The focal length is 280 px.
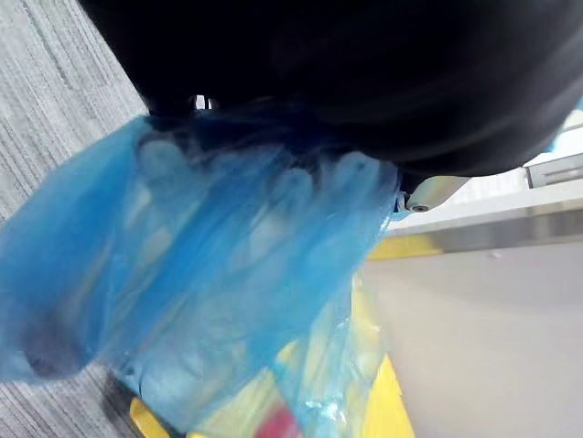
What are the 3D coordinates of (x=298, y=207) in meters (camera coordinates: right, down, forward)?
(0.002, -0.004, 0.087)

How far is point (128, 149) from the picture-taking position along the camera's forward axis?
0.253ft

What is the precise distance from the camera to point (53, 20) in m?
0.518

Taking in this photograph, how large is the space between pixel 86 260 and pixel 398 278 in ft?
1.205

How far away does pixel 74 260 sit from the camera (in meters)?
0.083

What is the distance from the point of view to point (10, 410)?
1.348 feet

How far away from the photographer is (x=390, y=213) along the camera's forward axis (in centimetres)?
10.4

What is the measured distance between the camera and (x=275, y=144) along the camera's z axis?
0.079 m

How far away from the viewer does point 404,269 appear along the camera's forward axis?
14.38 inches

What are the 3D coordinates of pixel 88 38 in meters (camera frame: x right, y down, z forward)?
(-0.395, -0.351, 0.551)

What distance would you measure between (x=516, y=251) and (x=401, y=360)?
0.840ft

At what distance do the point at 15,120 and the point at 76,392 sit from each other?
0.470 m

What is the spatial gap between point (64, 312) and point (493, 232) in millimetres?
348

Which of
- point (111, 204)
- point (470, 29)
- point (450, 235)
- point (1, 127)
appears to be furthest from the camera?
point (1, 127)

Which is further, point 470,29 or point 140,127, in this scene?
point 140,127

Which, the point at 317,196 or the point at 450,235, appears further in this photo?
the point at 450,235

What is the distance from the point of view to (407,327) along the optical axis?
15.74 inches

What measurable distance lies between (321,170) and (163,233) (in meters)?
0.050

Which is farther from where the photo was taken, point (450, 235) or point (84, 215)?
point (450, 235)

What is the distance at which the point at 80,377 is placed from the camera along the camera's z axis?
0.477 m

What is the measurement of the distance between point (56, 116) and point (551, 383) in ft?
2.748

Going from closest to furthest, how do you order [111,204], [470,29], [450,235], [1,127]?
[470,29] < [111,204] < [450,235] < [1,127]

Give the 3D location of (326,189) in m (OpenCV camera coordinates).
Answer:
(0.011, -0.009, 0.088)
